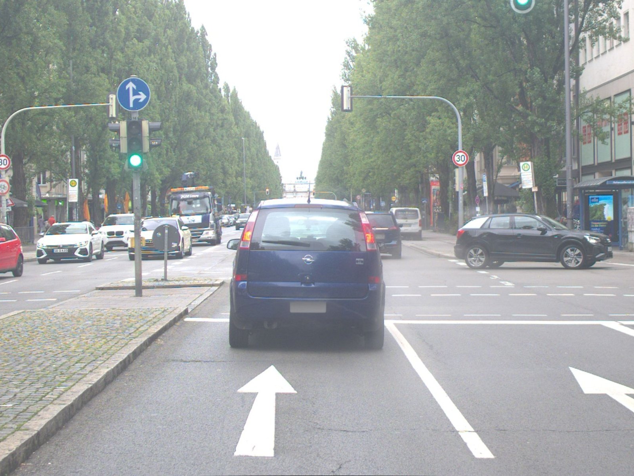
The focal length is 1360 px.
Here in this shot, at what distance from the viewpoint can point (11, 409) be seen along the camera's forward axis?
9.49 m

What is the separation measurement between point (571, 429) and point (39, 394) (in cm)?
394

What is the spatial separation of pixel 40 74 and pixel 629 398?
224ft

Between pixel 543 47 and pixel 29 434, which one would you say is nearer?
pixel 29 434

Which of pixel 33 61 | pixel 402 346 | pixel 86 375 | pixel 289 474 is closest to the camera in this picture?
pixel 289 474

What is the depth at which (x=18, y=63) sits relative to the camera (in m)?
62.4

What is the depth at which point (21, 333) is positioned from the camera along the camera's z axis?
15.6m

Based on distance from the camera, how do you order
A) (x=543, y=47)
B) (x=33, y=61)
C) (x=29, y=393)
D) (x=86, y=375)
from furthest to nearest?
(x=33, y=61) → (x=543, y=47) → (x=86, y=375) → (x=29, y=393)

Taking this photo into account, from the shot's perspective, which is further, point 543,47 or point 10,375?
point 543,47

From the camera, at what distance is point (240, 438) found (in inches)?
354

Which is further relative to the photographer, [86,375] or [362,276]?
[362,276]

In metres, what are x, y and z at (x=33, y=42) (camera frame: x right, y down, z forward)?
(-12.91, -8.85, 61.73)

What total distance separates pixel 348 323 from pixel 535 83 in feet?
156

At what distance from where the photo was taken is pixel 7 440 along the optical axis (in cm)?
833

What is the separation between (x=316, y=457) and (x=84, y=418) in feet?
7.32

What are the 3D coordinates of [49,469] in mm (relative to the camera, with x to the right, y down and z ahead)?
(-1551, 1328, 7864)

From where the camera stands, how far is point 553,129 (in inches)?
2268

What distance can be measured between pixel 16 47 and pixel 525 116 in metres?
23.6

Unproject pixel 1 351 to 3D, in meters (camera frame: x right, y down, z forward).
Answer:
(-3.13, 1.12, 13.50)

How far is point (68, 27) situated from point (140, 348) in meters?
59.9

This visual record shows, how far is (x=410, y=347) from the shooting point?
48.9ft

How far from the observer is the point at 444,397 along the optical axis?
11064mm

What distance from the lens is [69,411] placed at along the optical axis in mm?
9355
